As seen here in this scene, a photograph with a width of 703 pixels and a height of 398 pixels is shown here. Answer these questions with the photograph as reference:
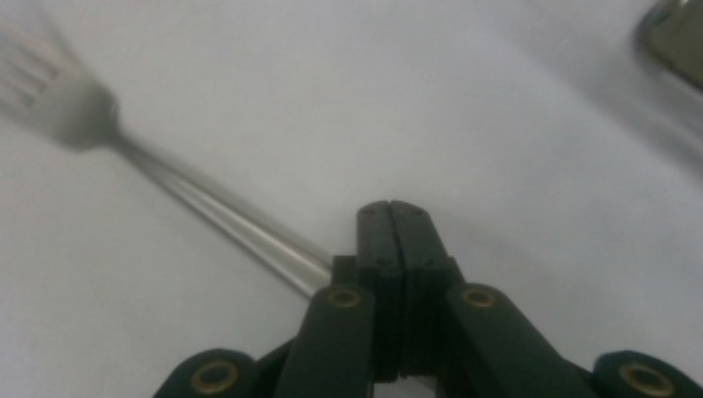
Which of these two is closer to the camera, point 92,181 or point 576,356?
point 576,356

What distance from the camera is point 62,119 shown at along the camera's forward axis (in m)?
0.129

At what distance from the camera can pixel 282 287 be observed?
0.371 ft

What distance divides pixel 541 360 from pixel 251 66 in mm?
114

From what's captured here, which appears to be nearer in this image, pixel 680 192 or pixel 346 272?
pixel 346 272

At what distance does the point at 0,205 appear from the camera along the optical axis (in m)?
0.125

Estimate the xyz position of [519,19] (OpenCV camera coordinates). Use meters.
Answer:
(0.052, -0.056, 0.124)

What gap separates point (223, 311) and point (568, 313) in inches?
3.75

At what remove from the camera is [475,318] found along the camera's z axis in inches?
2.46

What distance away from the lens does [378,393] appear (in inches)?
4.08

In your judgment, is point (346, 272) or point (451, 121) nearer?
point (346, 272)

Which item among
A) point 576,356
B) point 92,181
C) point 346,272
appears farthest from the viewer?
point 92,181

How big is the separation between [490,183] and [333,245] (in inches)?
1.92

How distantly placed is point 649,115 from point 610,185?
24 millimetres

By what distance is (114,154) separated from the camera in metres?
0.125

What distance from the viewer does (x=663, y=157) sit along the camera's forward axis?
4.40 inches

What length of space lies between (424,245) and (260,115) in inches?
2.82

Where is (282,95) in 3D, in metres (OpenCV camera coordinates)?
(-0.022, -0.032, 0.125)

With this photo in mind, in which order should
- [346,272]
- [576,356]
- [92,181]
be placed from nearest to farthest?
[346,272] → [576,356] → [92,181]

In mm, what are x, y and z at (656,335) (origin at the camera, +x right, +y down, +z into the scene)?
(80, 36, 103)

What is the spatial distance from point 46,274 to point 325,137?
0.094 meters

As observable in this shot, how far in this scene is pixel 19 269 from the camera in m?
0.120

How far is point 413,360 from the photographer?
75 millimetres
